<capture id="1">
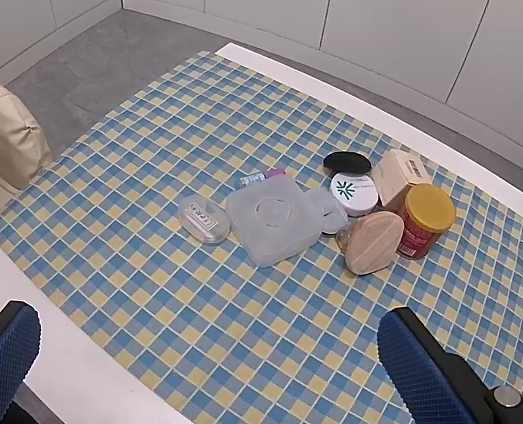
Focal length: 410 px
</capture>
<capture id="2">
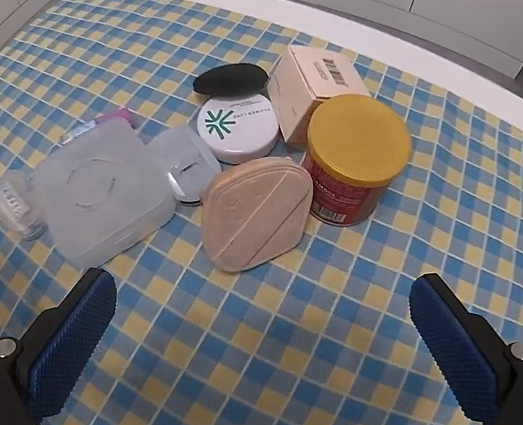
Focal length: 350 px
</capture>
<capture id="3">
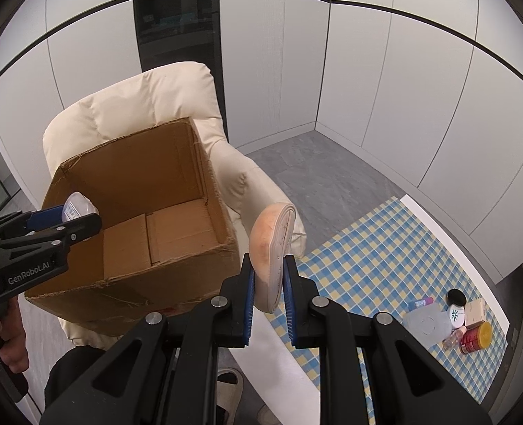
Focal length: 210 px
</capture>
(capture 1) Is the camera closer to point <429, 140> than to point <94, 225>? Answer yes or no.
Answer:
no
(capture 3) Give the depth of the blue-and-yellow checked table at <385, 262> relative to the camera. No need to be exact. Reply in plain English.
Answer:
353 mm, roughly.
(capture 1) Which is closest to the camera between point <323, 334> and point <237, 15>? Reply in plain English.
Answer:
Going with point <323, 334>.
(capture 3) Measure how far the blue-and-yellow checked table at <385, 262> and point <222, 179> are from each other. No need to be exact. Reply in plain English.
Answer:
Around 384 mm.
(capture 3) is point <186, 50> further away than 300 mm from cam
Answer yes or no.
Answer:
yes
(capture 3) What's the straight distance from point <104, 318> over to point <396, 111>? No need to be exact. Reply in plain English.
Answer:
About 1402 mm apart.
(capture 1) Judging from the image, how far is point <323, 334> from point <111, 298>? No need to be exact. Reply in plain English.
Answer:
Best guess: 198 mm.
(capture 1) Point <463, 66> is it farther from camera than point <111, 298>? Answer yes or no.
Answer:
yes
